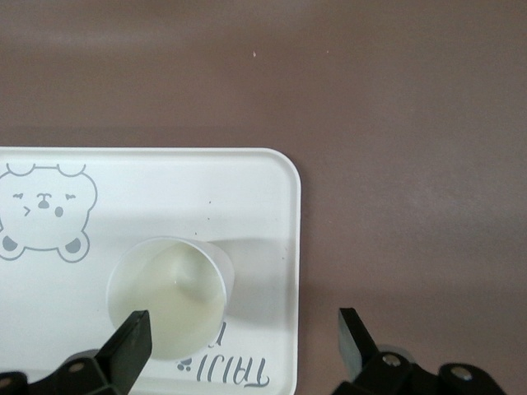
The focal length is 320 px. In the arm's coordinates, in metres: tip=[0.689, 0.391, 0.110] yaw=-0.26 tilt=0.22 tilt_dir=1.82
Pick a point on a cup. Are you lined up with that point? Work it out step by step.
Cup: at (178, 279)
Where the gripper would land: (265, 278)
Error right in the image ≈ -0.076 m
Error up in the image ≈ -0.002 m
Image right, in the arm's axes = (cos(yaw), sin(yaw)) = (cos(-0.26), sin(-0.26)) = (0.966, -0.257)
Image up, in the arm's axes = (-sin(yaw), cos(yaw)) = (0.257, 0.966)
Move = error right × image right + error up × image up = -0.076 × (0.966, -0.257) + (-0.002) × (0.257, 0.966) = (-0.074, 0.018) m
Target = tip + move = (0.689, 0.391) + (-0.074, 0.018) = (0.615, 0.409) m
Distance to move = √((-0.074)² + 0.018²) = 0.076 m
Lined up (within 0.02 m)? 0.076 ≥ 0.02, so no
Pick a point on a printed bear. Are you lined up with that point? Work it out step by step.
Printed bear: at (46, 203)
Where the gripper would land: (265, 278)
Error right in the image ≈ -0.202 m
Error up in the image ≈ 0.066 m
Image right, in the arm's axes = (cos(yaw), sin(yaw)) = (cos(-0.26), sin(-0.26)) = (0.966, -0.257)
Image up, in the arm's axes = (-sin(yaw), cos(yaw)) = (0.257, 0.966)
Move = error right × image right + error up × image up = -0.202 × (0.966, -0.257) + 0.066 × (0.257, 0.966) = (-0.178, 0.116) m
Target = tip + move = (0.689, 0.391) + (-0.178, 0.116) = (0.511, 0.507) m
Distance to move = √((-0.178)² + 0.116²) = 0.212 m
Lined up (within 0.02 m)? 0.212 ≥ 0.02, so no
